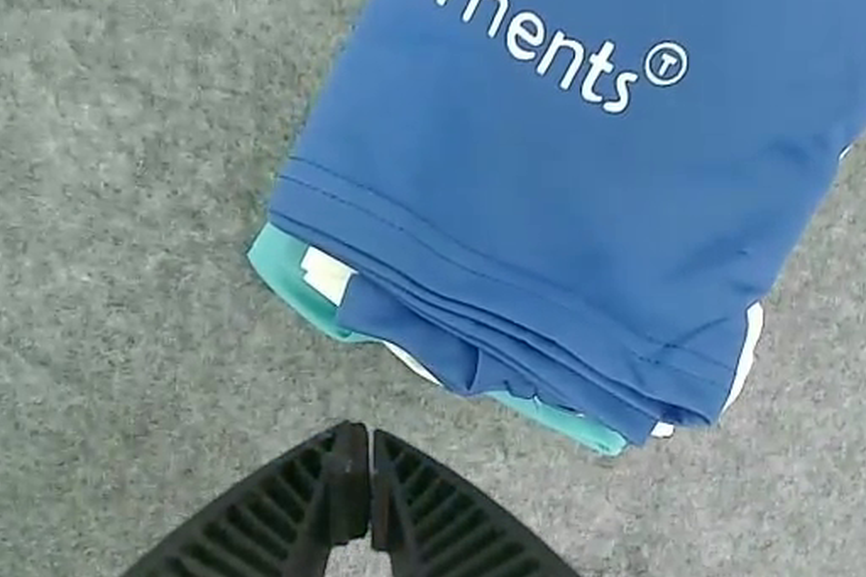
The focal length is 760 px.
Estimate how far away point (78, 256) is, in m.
0.247
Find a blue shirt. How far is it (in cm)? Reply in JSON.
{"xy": [611, 170], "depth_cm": 23.0}
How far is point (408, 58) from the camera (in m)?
0.220
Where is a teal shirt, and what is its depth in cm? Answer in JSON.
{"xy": [281, 261], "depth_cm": 24.4}
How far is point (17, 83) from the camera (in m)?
0.234
